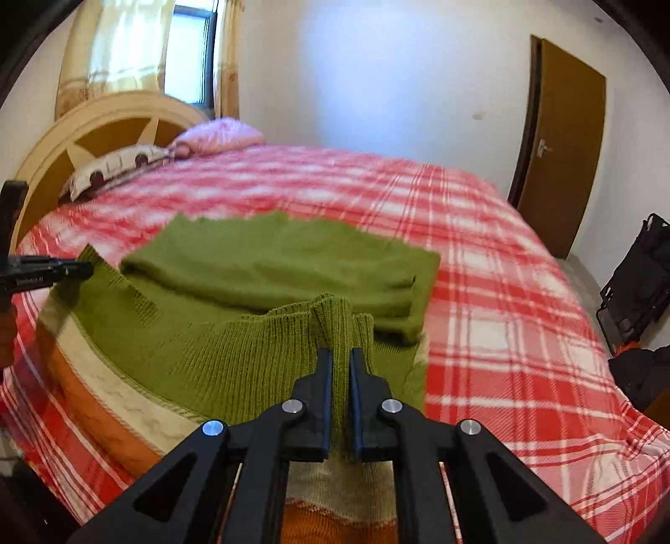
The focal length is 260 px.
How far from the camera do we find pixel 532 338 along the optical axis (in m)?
0.230

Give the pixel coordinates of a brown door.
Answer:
[561, 167]

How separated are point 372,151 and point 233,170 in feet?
5.291

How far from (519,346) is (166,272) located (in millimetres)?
420

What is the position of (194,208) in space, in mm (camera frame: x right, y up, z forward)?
(-323, 180, 499)

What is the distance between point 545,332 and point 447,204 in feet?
1.427

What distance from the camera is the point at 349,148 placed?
2.069 m

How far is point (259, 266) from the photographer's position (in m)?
0.284

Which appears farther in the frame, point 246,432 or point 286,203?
point 286,203

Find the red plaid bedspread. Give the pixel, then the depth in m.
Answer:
(502, 334), 0.236 m

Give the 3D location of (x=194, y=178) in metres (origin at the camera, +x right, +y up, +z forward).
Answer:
(-0.491, 0.379, 0.730)

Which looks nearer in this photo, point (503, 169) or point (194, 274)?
point (194, 274)

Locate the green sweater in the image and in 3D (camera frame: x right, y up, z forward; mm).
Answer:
(272, 268), at (-73, 22, 283)

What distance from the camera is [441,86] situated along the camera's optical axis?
4.940 feet

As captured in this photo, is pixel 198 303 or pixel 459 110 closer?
pixel 198 303

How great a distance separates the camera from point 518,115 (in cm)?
139.1

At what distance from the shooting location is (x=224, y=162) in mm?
942

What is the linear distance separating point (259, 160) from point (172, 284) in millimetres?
884

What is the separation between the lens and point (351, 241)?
363 mm

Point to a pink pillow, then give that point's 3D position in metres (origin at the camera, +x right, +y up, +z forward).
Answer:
[221,134], at (-0.697, 0.926, 1.233)

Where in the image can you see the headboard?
(84, 134)

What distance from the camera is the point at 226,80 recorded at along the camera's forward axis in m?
1.382
